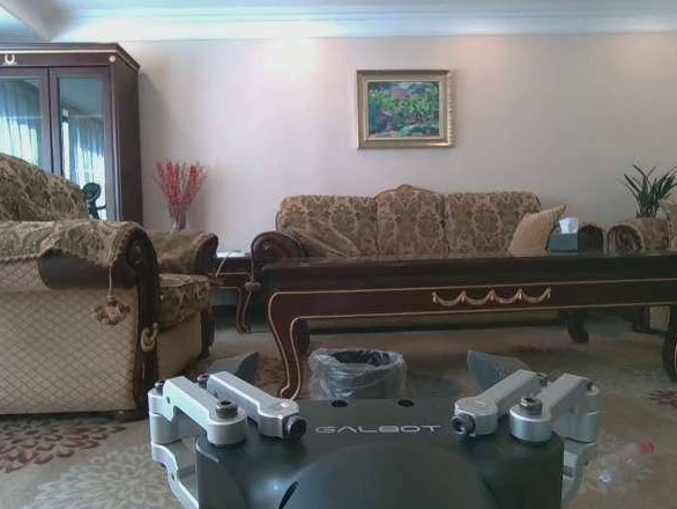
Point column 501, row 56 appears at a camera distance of 3.78 m.
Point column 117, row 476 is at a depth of 1.15 m.
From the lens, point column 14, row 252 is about 1.32 m away.
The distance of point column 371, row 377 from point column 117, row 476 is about 0.70 m.
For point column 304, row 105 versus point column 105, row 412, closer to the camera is point column 105, row 412.
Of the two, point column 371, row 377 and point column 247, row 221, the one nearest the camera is point column 371, row 377.
